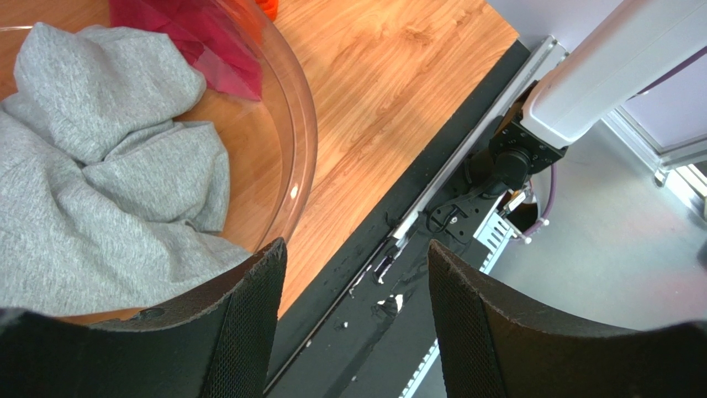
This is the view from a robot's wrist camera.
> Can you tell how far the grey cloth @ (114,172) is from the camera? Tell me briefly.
0.262 m.
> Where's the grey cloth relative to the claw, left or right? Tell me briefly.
Left, as far as I can tell.
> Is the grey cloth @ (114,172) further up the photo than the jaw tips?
Yes.
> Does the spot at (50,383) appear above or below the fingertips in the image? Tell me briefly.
The spot at (50,383) appears below the fingertips in the image.
